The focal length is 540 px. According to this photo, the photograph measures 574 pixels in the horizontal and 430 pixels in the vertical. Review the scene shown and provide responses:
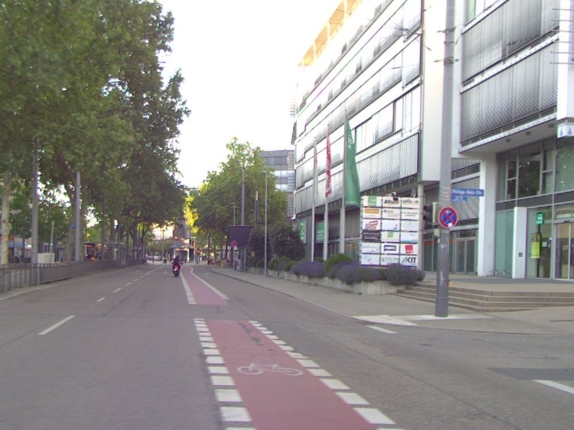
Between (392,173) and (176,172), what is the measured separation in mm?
34695

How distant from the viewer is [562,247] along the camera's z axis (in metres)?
30.6

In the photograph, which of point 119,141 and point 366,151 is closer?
point 119,141

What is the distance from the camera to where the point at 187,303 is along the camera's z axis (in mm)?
15855

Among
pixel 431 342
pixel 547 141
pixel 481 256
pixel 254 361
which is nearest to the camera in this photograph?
pixel 254 361

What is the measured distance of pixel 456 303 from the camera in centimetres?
1849

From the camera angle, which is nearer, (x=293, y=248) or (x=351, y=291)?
(x=351, y=291)

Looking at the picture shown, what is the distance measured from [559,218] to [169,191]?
2105 inches

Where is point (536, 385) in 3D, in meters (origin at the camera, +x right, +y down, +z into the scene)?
(3.17, 2.12, 7.41)

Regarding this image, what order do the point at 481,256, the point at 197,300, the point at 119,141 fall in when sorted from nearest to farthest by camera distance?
the point at 197,300, the point at 119,141, the point at 481,256

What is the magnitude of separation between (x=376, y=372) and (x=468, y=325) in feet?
23.5

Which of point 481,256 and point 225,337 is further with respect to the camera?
point 481,256

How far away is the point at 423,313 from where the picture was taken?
16.1 metres

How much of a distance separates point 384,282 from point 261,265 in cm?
2964

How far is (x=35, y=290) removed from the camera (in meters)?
17.9

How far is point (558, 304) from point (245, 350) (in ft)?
42.0

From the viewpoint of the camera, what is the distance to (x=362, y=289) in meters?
23.7

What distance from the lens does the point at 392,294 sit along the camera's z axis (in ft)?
70.8

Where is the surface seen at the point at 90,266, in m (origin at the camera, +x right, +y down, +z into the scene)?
(-14.58, 3.58, 38.74)

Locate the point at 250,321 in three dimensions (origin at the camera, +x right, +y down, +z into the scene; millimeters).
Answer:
(-854, 2398, 12611)

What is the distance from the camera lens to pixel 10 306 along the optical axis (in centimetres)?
1266

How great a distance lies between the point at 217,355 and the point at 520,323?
9.41 meters

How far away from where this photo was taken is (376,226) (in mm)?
25024
